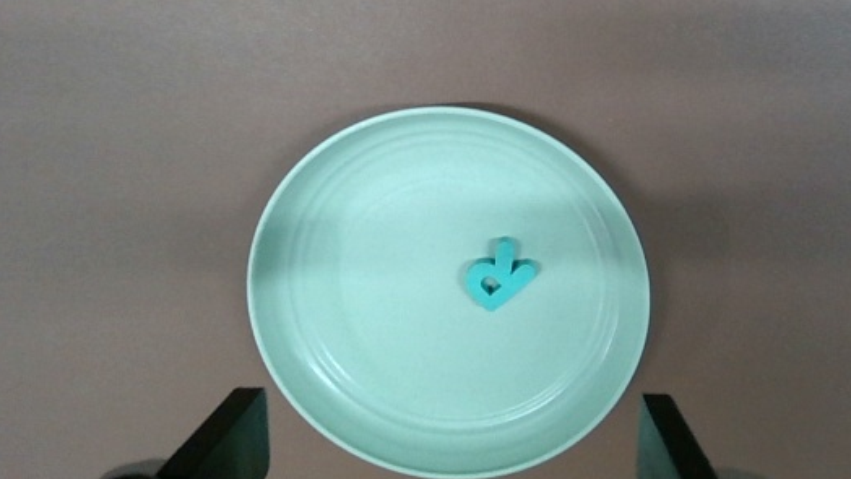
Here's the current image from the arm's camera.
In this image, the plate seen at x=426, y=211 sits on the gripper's left.
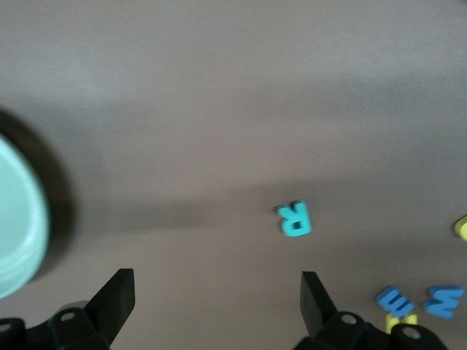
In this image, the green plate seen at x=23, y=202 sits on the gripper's left.
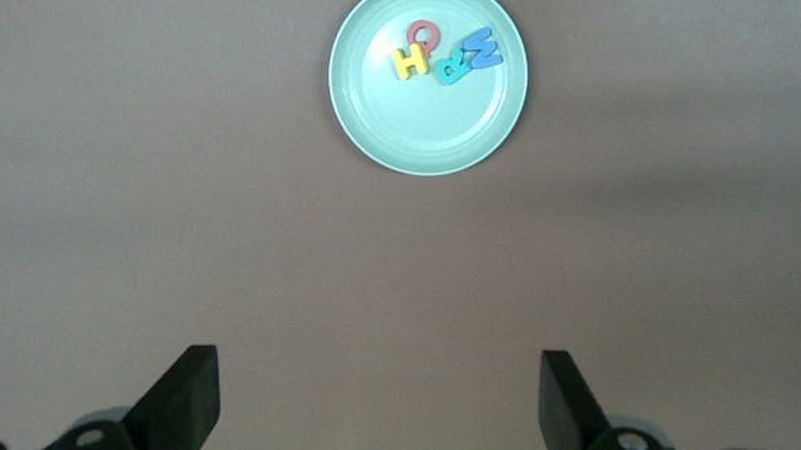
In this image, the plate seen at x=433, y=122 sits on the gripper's right.
